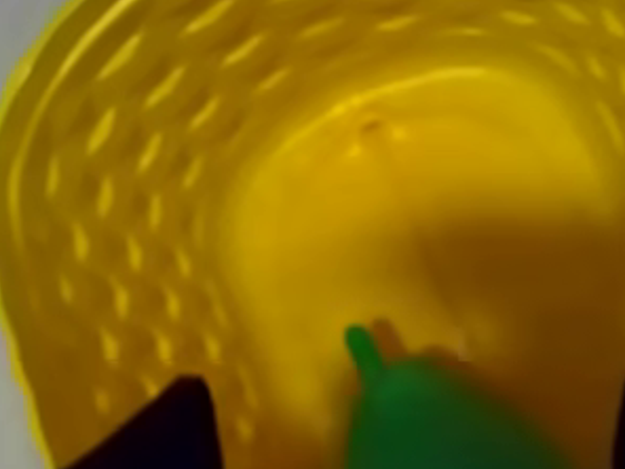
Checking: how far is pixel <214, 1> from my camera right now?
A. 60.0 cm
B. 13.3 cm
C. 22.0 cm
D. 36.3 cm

C

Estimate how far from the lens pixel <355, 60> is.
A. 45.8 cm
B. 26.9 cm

B

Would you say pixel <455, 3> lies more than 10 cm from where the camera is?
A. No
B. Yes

B

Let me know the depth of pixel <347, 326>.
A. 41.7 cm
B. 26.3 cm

B

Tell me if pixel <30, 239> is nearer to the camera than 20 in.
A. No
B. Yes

B

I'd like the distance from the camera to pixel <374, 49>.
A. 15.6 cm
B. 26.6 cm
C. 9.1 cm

B

